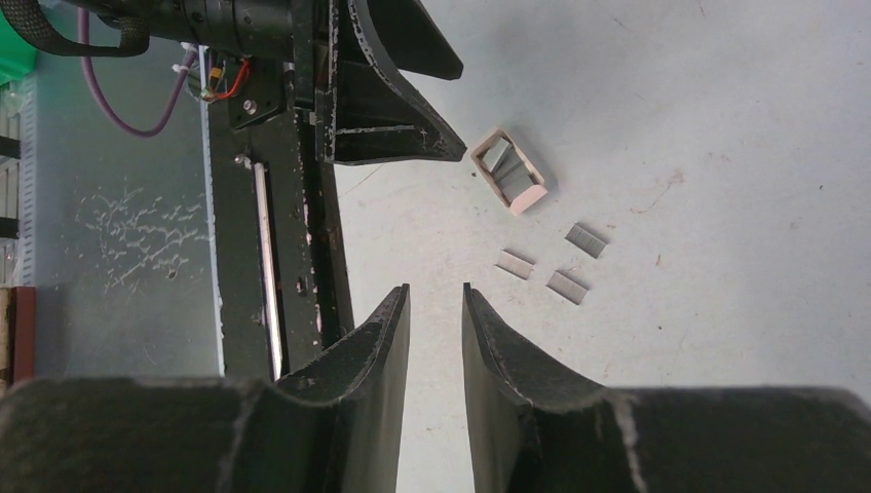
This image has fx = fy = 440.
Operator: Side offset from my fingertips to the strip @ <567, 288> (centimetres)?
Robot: right 9.2
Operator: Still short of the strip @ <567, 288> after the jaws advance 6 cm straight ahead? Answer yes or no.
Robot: yes
